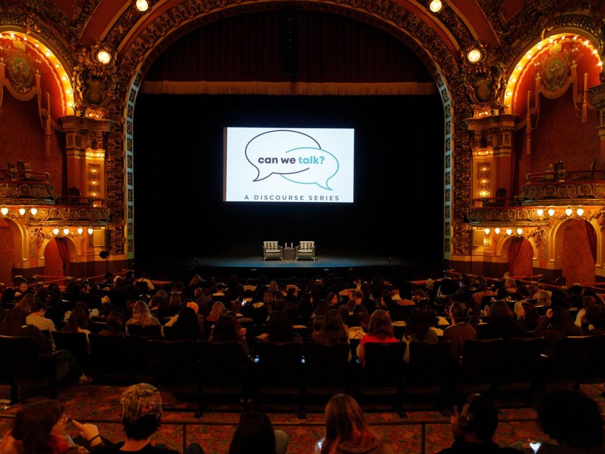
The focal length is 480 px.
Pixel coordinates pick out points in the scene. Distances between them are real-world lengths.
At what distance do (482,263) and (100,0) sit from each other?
611 inches

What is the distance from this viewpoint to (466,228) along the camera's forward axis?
17.0m

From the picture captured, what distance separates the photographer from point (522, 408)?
199 inches

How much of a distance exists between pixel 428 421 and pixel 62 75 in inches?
640

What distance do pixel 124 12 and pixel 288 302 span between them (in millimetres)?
13221

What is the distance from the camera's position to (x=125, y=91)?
16.6 metres

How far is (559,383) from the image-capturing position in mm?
5045

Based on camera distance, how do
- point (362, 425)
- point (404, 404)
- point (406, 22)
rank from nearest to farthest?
point (362, 425), point (404, 404), point (406, 22)

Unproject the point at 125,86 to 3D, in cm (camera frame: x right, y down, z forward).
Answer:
(-621, -492, 1664)

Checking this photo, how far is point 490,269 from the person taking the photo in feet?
53.6

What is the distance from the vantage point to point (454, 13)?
16.5 metres

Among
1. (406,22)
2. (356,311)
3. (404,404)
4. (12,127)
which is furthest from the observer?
(406,22)

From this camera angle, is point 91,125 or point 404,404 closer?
point 404,404

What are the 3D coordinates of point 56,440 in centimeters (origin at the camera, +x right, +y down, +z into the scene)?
(-132, 114, 252)

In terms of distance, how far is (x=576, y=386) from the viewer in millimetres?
5225

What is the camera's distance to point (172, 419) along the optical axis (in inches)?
182

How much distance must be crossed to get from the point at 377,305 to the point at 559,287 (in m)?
4.83

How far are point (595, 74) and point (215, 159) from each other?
43.2 ft

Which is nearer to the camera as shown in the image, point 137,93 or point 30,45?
point 30,45

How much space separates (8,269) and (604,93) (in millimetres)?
17299

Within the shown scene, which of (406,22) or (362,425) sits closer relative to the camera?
(362,425)

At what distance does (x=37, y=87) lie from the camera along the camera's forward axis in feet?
48.3

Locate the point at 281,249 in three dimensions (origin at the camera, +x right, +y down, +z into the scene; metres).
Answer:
(-0.81, 0.86, 18.27)
